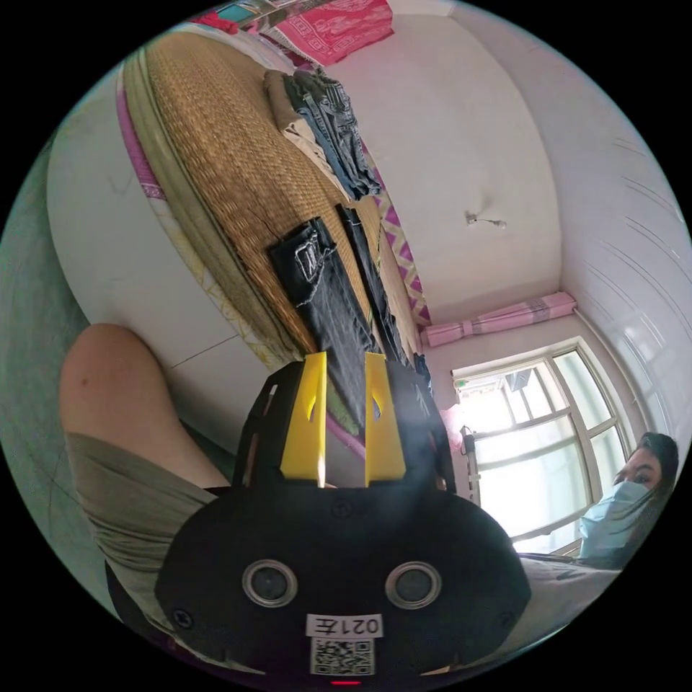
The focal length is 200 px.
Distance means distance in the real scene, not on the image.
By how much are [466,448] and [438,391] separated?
100.5cm

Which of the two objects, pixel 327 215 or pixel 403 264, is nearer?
pixel 327 215

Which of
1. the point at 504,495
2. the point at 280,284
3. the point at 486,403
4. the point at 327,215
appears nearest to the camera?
the point at 280,284

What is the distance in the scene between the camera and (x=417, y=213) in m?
2.589

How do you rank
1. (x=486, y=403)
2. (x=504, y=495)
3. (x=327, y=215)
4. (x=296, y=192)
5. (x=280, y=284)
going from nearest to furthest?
(x=280, y=284) < (x=296, y=192) < (x=327, y=215) < (x=504, y=495) < (x=486, y=403)

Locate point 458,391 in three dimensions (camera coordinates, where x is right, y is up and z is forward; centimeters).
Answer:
(178.2, -62.9, 295.2)

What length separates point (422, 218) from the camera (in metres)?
2.635

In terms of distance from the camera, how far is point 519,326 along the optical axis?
116.25 inches

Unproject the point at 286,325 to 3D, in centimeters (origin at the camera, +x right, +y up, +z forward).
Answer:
(-8.7, 3.7, 27.6)

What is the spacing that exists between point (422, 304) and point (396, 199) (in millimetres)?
1947

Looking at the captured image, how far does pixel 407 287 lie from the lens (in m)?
3.491

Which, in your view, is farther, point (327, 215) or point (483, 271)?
point (483, 271)

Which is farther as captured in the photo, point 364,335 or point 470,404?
point 470,404

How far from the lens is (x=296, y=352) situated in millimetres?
301

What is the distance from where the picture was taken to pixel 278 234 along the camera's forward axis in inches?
10.93

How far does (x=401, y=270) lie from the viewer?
328.4cm

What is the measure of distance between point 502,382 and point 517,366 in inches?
15.03

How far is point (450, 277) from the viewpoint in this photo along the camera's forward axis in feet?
10.530

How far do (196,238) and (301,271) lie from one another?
0.479 feet

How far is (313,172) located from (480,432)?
3.340 m

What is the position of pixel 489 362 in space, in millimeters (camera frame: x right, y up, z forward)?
(2360, -171, 2898)

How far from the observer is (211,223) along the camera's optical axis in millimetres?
177

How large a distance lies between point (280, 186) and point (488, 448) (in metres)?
3.308
